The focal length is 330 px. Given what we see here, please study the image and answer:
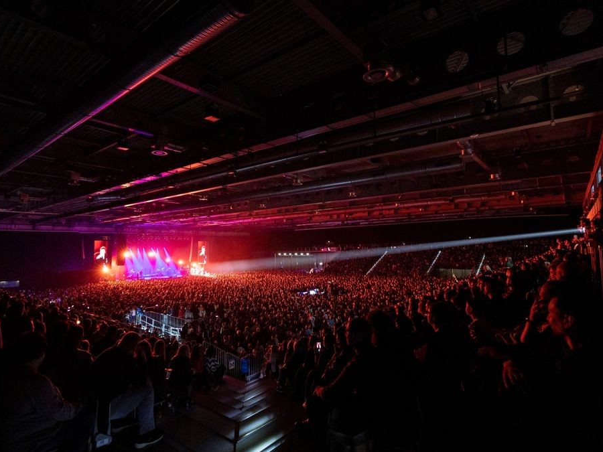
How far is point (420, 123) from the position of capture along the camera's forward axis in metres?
4.39

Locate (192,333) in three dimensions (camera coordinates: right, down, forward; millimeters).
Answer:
(-3547, 3479, 10524)

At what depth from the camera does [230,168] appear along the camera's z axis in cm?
657

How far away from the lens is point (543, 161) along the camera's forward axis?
814 cm

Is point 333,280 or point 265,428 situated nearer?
point 265,428

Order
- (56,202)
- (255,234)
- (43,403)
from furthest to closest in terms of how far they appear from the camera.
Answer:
(255,234), (56,202), (43,403)

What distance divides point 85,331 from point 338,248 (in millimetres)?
32068

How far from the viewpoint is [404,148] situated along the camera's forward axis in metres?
5.94

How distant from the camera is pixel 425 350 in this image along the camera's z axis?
103 inches

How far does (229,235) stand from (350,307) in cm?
2534

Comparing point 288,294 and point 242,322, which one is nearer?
point 242,322

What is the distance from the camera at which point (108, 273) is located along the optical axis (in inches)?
1047

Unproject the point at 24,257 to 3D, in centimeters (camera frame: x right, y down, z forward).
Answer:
(-1897, 216, 2133)

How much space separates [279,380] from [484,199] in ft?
39.6

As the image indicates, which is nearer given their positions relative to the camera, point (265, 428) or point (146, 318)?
point (265, 428)

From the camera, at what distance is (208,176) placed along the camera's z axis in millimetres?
7030

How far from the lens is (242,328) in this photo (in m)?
11.5

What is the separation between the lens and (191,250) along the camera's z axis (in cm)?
3540

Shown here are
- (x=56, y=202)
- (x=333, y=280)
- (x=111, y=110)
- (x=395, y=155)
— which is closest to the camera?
(x=111, y=110)

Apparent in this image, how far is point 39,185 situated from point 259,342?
832 centimetres

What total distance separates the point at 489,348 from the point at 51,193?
14.3m

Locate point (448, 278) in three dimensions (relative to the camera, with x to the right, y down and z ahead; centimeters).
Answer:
(1062, 380, 2503)

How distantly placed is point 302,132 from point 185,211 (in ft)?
41.5
